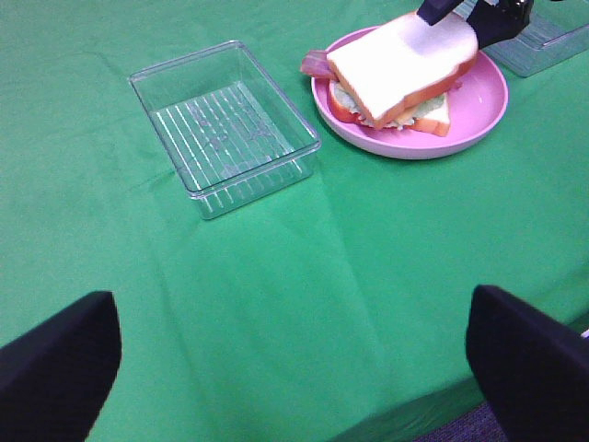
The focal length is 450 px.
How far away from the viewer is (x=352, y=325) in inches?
14.41

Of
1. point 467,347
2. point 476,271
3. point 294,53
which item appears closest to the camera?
point 467,347

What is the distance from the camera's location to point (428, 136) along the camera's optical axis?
48.5 centimetres

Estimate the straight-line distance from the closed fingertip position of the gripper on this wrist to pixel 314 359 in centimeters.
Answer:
24.7

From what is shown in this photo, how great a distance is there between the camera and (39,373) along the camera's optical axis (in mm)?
85

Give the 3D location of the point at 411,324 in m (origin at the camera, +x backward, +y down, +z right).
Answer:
(-0.366, 0.099, 0.096)

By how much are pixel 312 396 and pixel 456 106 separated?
349 mm

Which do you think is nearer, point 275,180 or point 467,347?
point 467,347

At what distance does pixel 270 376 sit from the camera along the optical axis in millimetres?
343

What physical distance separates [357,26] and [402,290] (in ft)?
1.283

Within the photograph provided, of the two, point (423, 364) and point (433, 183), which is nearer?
point (423, 364)

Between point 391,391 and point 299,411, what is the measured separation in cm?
6.9

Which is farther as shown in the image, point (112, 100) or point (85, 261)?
point (112, 100)

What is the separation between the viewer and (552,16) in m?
0.615

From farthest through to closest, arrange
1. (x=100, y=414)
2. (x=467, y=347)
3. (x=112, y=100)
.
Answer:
(x=112, y=100), (x=100, y=414), (x=467, y=347)

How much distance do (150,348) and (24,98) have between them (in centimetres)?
36.2

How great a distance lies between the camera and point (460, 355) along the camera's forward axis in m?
0.351

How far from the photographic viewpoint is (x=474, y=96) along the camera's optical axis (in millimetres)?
517

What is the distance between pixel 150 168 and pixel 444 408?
34.9 centimetres

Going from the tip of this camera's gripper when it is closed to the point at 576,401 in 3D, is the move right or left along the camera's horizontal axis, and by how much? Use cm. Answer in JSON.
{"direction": "right", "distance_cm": 5.0}

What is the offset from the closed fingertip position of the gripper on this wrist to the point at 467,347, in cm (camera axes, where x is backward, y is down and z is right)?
(-0.1, 0.7, 4.7)

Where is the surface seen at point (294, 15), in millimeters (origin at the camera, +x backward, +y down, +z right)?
(-638, -259, 2)

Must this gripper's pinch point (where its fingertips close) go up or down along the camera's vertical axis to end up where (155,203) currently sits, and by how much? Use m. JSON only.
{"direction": "up", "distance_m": 0.029}

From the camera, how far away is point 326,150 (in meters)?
0.482

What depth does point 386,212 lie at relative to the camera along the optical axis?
0.432m

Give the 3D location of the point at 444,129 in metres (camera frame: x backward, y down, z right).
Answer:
(-0.477, -0.075, 0.158)

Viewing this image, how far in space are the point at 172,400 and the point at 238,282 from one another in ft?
0.337
